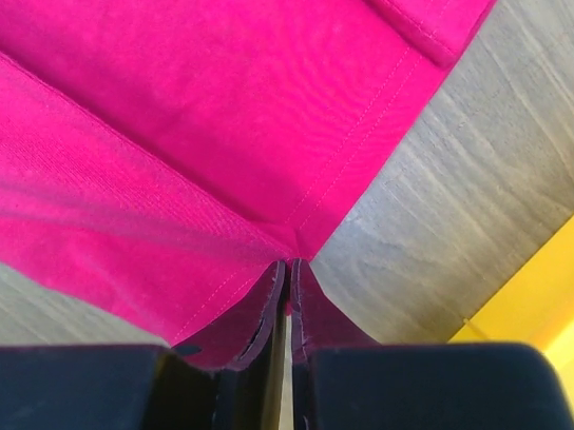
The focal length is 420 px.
<question>How far does pixel (387, 30) lie from the point of view of this shot? Use a full sentence.</question>
<answer>The picture puts pixel (387, 30) at a depth of 0.181 meters.</answer>
<question>Measure the straight-line distance from pixel (244, 178) to pixel (329, 295). Use a full sentence.</question>
<answer>Pixel (244, 178) and pixel (329, 295) sit about 0.072 meters from each other.</answer>
<question>What's the 3D distance pixel (387, 30) to pixel (515, 216)? Use a full sentence.</question>
<answer>Going straight from pixel (387, 30) to pixel (515, 216) covers 0.113 meters.</answer>
<question>How far does the camera sit from pixel (327, 307)? Use a full sentence.</question>
<answer>Seen from the camera, pixel (327, 307) lies at a depth of 0.098 meters.</answer>
<question>the depth at pixel (329, 295)? Use a full sentence.</question>
<answer>The picture puts pixel (329, 295) at a depth of 0.207 meters.</answer>
<question>Kindly provide the distance between pixel (207, 180) and pixel (87, 14). Use a full sentence.</question>
<answer>Measured in 3D, the distance from pixel (207, 180) to pixel (87, 14) is 0.082 meters.</answer>
<question>farther from camera: pixel (87, 14) or pixel (515, 216)? Use a full sentence.</question>
<answer>Of pixel (87, 14) and pixel (515, 216), the more distant from the viewpoint is pixel (515, 216).</answer>
